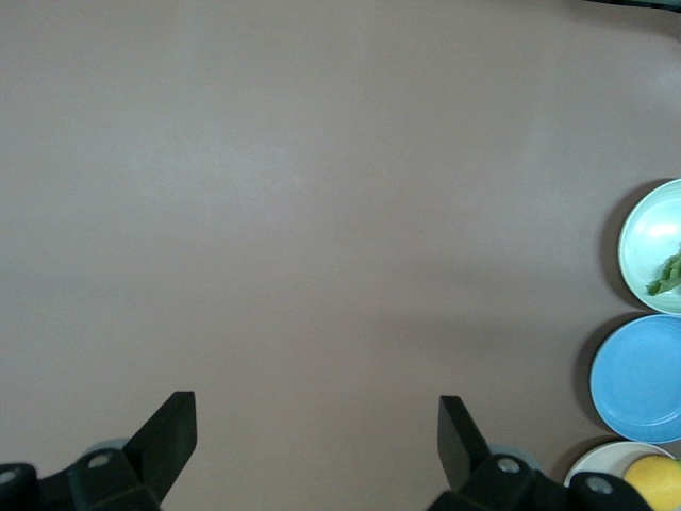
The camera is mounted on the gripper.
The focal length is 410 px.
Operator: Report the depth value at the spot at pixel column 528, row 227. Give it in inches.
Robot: Approx. 23.9 in.
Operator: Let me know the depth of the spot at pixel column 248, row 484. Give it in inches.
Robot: Approx. 25.7 in.
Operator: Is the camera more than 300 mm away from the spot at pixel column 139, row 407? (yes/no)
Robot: Yes.
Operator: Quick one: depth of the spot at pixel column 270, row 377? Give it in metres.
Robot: Approx. 0.633 m.
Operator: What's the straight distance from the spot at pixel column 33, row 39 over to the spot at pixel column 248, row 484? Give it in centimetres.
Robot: Approx. 73.4 cm.
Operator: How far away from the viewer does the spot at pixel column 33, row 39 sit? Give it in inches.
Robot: Approx. 23.0 in.
